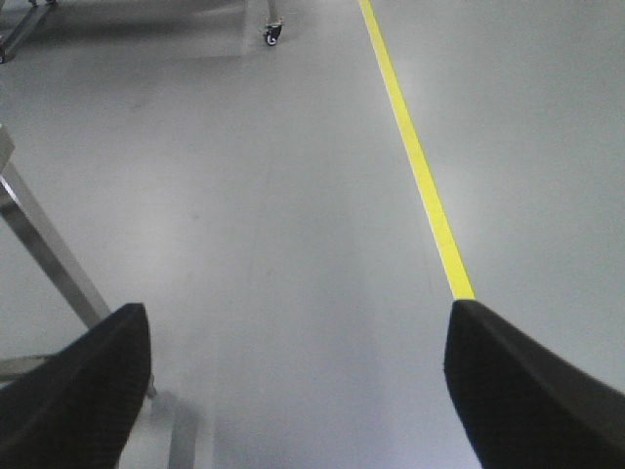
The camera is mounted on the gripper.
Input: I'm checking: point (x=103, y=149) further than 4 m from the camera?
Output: no
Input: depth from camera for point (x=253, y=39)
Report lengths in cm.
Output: Close to 239.3 cm.
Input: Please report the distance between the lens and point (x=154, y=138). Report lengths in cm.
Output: 187.6 cm from the camera.
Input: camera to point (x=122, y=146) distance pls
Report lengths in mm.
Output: It's about 1855 mm away.
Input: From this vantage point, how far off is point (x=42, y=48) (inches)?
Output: Approximately 98.6 in.
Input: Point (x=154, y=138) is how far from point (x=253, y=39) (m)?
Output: My estimate is 0.836 m.
